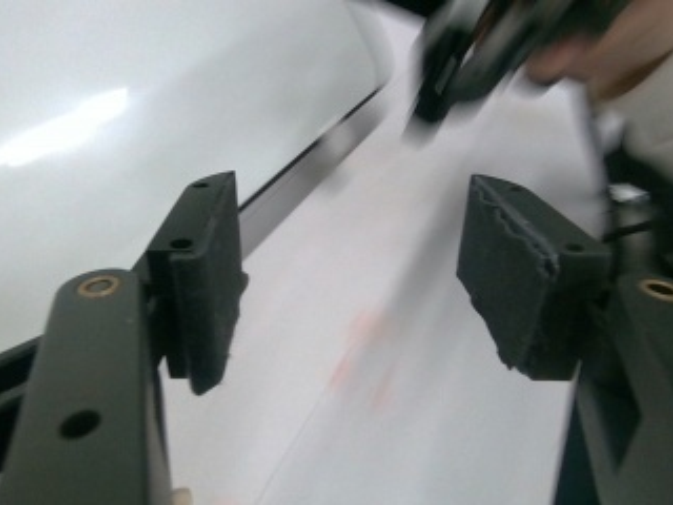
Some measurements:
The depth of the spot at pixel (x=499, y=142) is 40 cm.
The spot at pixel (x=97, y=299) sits 7 cm from the camera.
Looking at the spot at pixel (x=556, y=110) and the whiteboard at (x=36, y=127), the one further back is the spot at pixel (x=556, y=110).
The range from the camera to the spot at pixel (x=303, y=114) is 28 cm.
